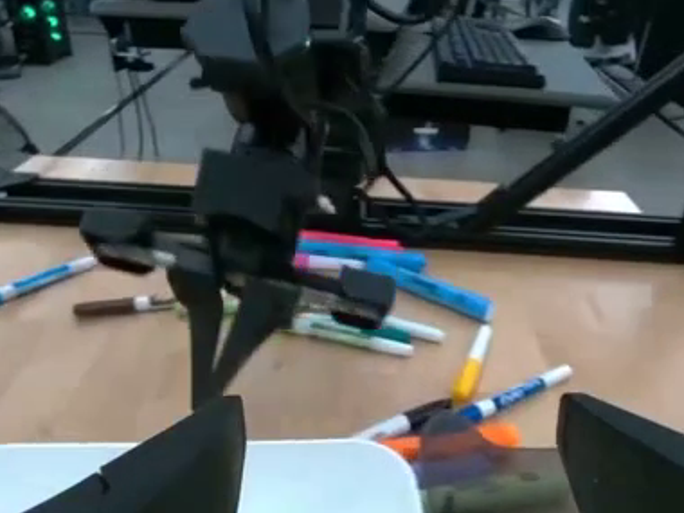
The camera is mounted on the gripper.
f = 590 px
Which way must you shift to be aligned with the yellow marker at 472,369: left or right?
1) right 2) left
1) right
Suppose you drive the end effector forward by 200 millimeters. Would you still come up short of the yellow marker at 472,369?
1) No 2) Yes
2) Yes
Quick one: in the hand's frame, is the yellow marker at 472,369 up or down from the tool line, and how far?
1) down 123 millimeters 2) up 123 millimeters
1) down 123 millimeters
